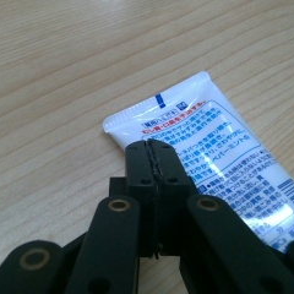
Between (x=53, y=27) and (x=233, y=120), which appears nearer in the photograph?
(x=233, y=120)

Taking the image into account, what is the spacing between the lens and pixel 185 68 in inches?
5.98

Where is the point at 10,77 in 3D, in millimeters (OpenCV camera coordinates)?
(-72, -37, 134)

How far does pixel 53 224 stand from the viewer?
0.110 metres

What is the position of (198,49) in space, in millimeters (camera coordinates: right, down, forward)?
(29, -57, 158)

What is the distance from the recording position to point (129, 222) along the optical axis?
2.57 inches

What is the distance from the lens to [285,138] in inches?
5.62

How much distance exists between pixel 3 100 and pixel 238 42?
0.138 meters

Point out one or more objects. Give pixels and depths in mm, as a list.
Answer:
- tube (227,159): 115 mm

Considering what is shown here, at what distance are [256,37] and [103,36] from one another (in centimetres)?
9.2

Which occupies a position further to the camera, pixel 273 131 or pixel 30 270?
pixel 273 131

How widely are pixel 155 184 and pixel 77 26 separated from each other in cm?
11.8

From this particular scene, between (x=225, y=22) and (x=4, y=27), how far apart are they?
0.133 m

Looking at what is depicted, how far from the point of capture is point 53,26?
151 millimetres

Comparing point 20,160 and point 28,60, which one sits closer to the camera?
point 20,160

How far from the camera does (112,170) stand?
0.123 meters

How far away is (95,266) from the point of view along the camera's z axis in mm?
51

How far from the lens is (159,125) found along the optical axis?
4.66 inches
